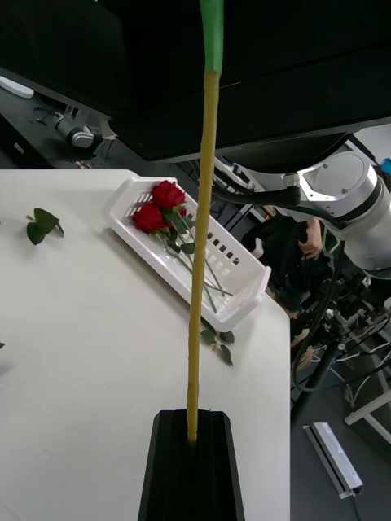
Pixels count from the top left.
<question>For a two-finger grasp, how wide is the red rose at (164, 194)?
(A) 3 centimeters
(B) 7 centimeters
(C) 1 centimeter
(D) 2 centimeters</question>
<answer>(B) 7 centimeters</answer>
